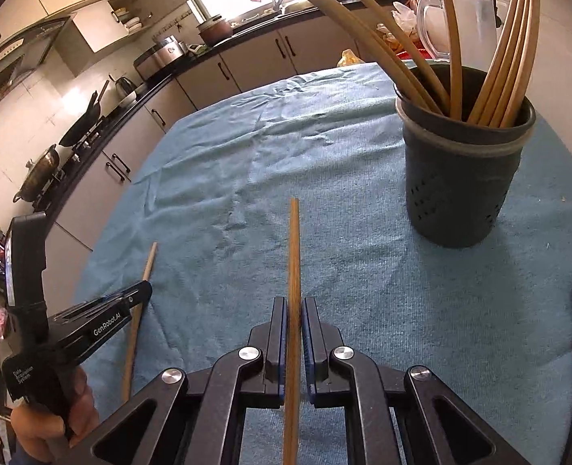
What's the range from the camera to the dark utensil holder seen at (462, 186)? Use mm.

102mm

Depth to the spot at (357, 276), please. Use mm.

162mm

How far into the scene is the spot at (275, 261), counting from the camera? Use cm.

19.3cm

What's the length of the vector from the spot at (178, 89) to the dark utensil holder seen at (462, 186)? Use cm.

169.1cm

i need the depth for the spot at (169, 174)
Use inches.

14.2in

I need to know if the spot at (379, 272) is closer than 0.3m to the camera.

Yes

